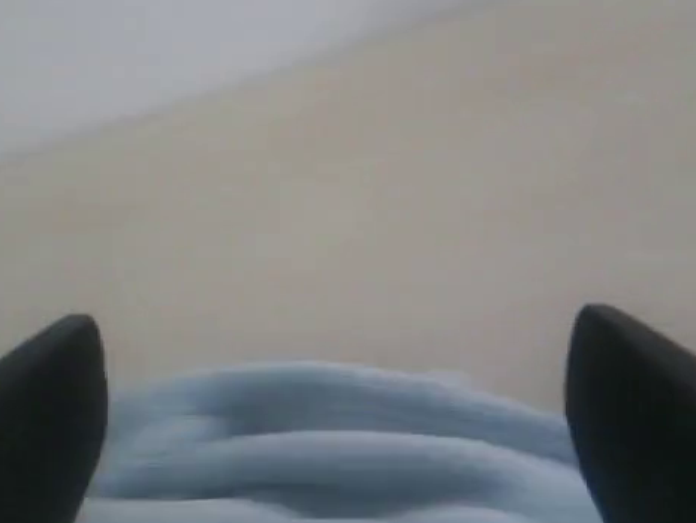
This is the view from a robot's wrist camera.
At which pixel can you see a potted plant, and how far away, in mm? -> Potted plant not found.
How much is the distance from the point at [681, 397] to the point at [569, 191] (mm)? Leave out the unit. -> 313
